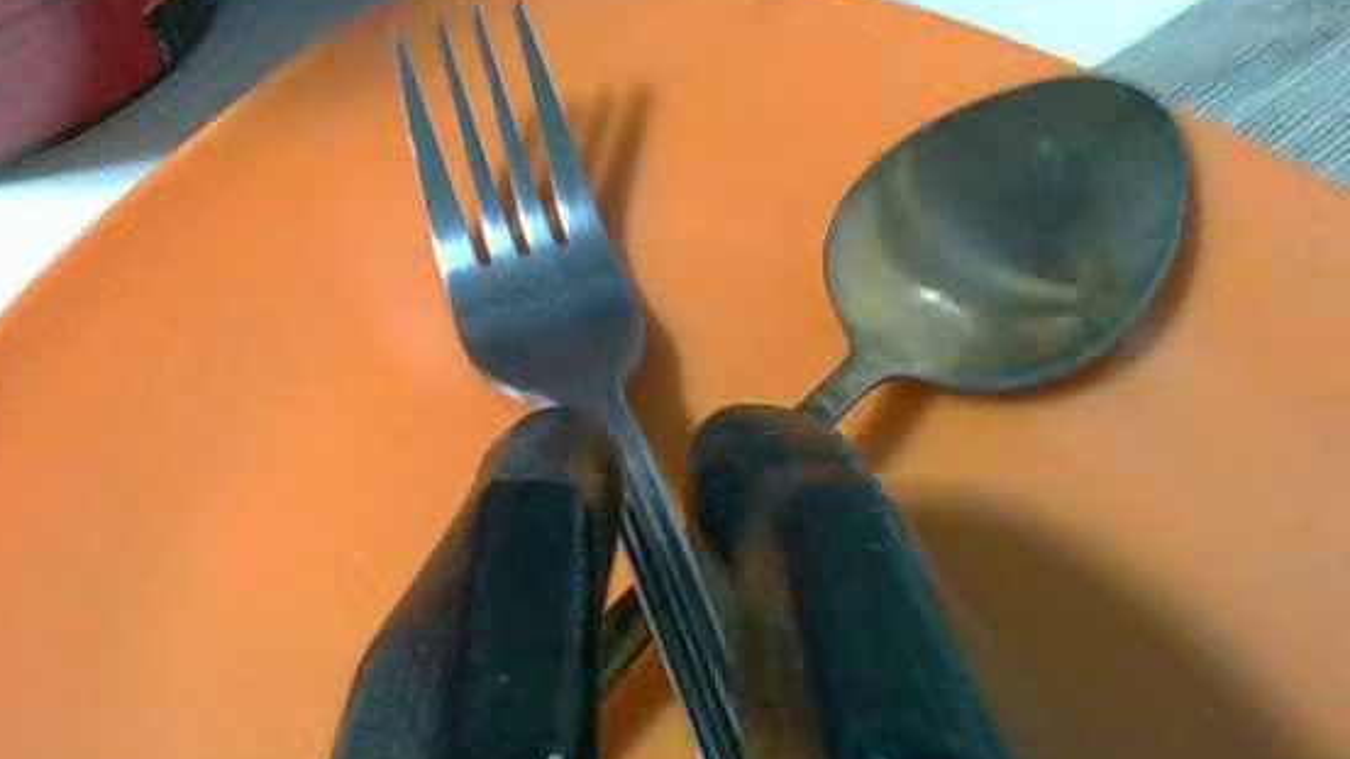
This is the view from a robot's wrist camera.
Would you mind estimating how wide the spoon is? 4.8 centimeters.
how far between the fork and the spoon 6.9 centimeters.
